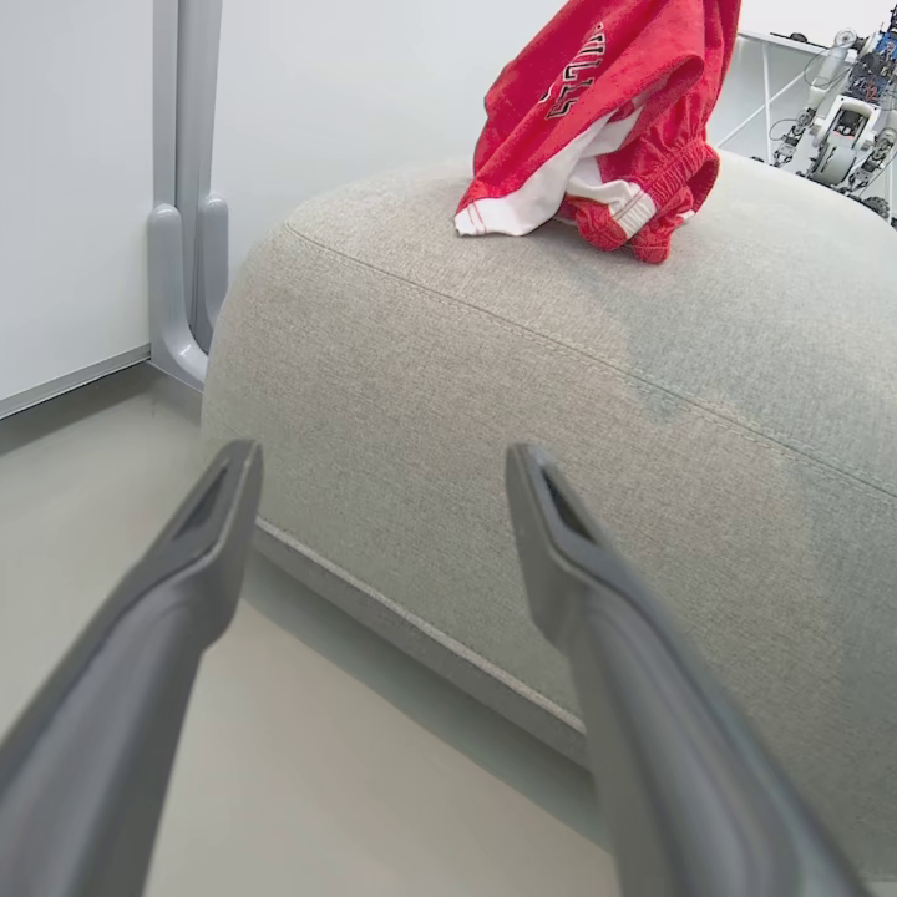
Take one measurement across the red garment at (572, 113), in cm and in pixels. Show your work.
Physical size ≈ 13.8 cm
Edges: (486, 100), (705, 133)
Size in pixels = √((705 - 486)² + (133 - 100)²) = 221 px
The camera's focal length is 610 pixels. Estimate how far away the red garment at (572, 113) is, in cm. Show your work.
Distance from the camera = focal length × physical size / size in pixels = 610 × 13.8 / 221 = 38.1 cm
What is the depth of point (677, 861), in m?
0.055
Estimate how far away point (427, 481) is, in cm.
36.5
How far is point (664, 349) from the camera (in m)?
0.323
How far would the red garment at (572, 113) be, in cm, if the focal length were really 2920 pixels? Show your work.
Distance from the camera = focal length × physical size / size in pixels = 2920 × 13.8 / 221 = 182.3 cm
